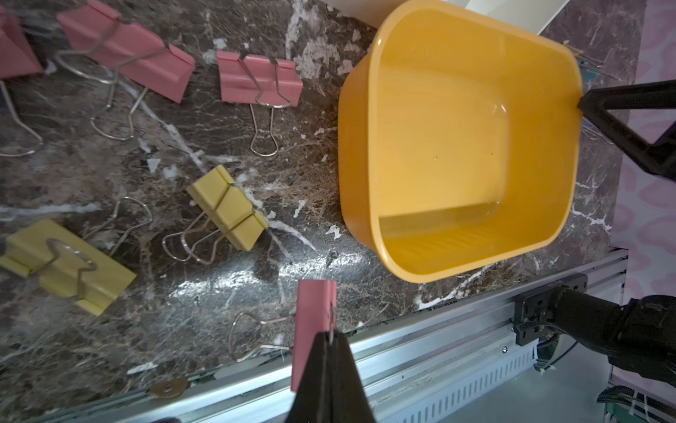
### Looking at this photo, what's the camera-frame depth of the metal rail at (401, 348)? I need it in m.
Around 0.249 metres.

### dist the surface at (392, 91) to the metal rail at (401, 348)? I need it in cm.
It's about 23.8 centimetres.

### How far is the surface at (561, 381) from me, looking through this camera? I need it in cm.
Maybe 41.7 centimetres.

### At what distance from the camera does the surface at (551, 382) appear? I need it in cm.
It's about 40.1 centimetres away.

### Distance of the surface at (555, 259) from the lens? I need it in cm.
Somewhere near 37.2 centimetres.

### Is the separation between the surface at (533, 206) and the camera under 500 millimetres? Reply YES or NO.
YES

